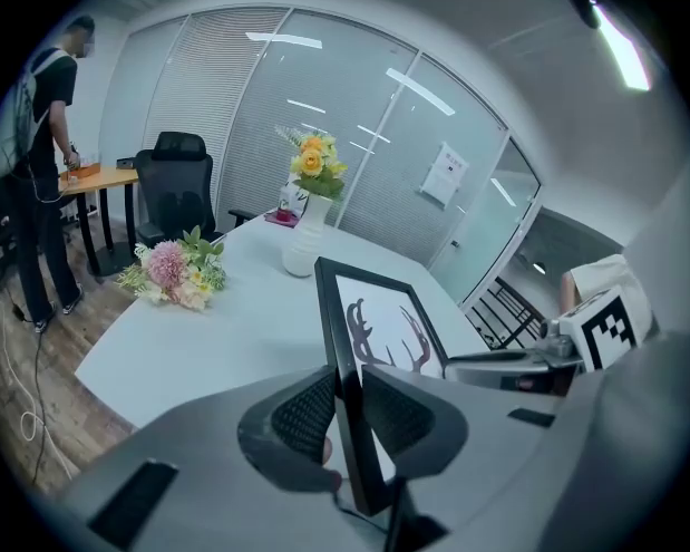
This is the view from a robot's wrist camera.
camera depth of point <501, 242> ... 1.578 m
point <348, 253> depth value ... 0.677 m
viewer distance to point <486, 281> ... 1.700 m
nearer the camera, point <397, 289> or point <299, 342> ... point <397, 289>
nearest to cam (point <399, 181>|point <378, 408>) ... point <378, 408>
